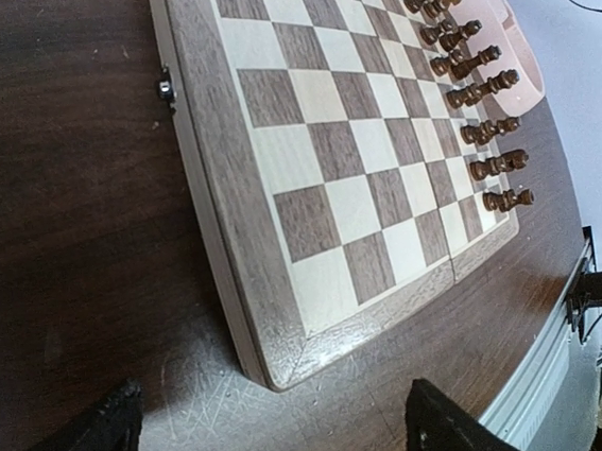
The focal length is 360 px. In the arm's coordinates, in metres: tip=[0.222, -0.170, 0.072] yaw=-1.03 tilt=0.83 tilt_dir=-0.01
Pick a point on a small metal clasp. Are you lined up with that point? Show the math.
Small metal clasp: at (166, 87)
Spot straight below the gripper: (203, 367)
Gap right in the picture ≈ -0.029 m
Gap up in the picture ≈ 0.126 m
Picture right, in the arm's axes = (cos(yaw), sin(yaw)) = (cos(-1.03), sin(-1.03)) = (0.515, -0.857)
Picture up, in the arm's axes = (-sin(yaw), cos(yaw)) = (0.857, 0.515)
Move = gap right × picture right + gap up × picture up = -0.029 × (0.515, -0.857) + 0.126 × (0.857, 0.515) = (0.093, 0.090) m
New position = tip + move = (0.222, -0.170) + (0.093, 0.090) = (0.315, -0.080) m
Length of the move = √(0.093² + 0.090²) = 0.129 m
Lined up (within 0.02 m)? 0.129 ≥ 0.02, so no
